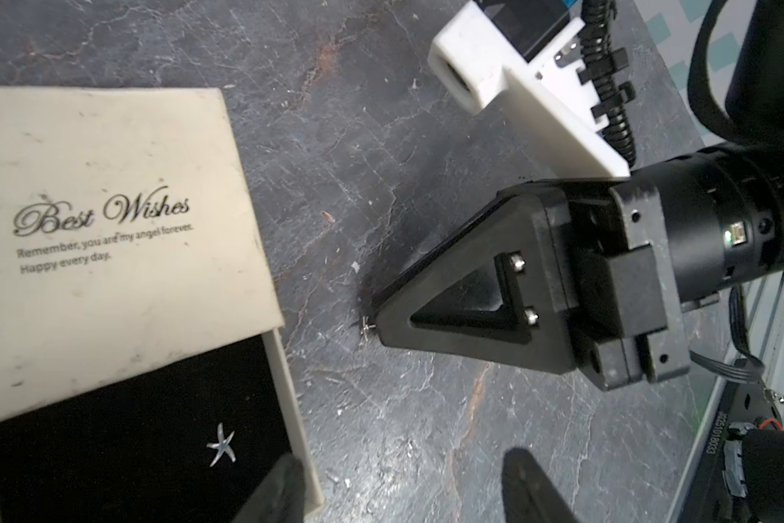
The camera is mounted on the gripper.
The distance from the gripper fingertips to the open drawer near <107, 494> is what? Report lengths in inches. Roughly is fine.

~3 inches

